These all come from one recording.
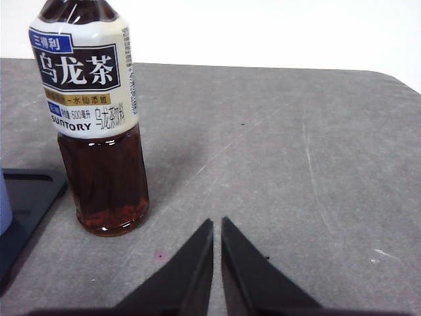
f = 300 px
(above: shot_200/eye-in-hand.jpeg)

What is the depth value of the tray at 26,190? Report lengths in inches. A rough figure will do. 12 inches
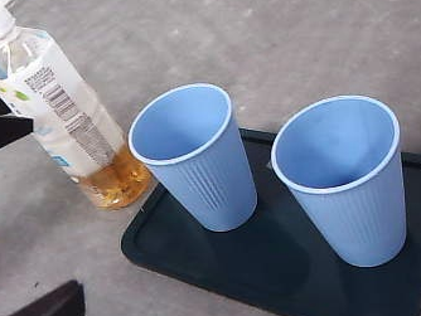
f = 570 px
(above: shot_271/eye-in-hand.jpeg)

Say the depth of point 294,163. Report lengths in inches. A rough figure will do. 15 inches
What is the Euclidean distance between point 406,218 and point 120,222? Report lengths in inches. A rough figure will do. 10 inches
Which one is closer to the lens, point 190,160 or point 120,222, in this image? point 190,160
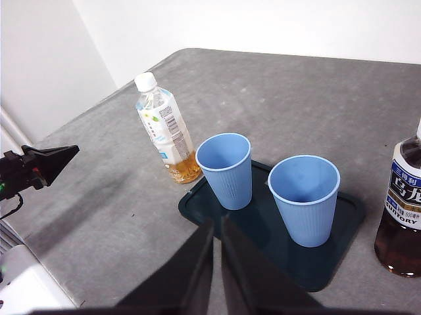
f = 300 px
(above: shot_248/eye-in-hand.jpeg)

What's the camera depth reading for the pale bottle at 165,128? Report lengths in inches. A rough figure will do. 18 inches
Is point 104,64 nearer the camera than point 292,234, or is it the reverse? point 292,234
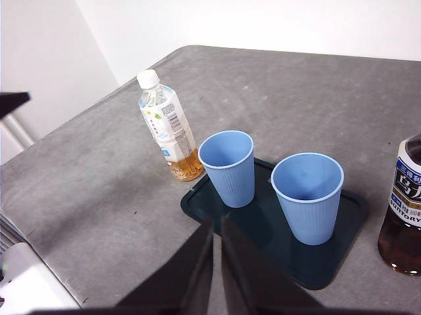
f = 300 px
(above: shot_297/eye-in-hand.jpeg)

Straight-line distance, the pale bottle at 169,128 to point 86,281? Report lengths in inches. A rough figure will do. 11 inches
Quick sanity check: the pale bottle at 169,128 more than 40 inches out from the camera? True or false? false
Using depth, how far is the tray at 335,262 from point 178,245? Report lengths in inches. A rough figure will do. 9 inches
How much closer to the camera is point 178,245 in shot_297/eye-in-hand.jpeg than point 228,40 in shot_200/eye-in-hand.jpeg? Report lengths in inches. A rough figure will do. 8 inches
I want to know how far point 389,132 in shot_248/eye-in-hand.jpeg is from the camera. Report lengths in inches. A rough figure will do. 21 inches
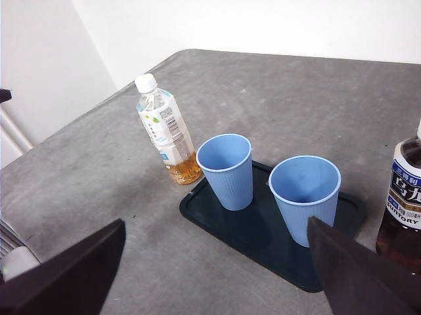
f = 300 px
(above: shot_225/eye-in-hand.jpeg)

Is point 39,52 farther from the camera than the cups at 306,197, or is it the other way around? point 39,52
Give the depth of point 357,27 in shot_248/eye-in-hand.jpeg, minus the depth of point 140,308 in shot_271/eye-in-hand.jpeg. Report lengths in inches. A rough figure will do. 9 inches
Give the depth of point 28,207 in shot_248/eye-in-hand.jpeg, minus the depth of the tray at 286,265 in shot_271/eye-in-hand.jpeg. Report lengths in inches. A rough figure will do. 8 inches
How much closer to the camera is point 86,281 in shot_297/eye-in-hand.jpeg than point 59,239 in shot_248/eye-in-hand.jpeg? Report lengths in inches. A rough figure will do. 3 inches
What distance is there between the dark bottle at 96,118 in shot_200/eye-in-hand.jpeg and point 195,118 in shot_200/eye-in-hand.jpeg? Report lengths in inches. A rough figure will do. 10 inches
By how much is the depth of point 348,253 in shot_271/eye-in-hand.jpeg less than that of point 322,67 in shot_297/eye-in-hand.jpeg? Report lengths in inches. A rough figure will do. 13 inches
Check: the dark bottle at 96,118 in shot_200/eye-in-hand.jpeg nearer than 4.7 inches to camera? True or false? false
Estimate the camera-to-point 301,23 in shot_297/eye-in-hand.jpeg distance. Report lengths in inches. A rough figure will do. 30 inches
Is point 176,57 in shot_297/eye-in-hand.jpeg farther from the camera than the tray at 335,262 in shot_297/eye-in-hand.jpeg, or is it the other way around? point 176,57 in shot_297/eye-in-hand.jpeg
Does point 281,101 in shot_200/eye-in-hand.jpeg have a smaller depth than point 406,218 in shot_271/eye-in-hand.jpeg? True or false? false
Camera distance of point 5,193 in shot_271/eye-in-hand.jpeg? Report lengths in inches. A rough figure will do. 25 inches
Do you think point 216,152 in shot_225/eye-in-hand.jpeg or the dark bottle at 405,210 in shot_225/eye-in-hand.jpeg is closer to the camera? the dark bottle at 405,210 in shot_225/eye-in-hand.jpeg
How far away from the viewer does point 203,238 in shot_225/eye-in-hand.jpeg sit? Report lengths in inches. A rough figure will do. 18 inches
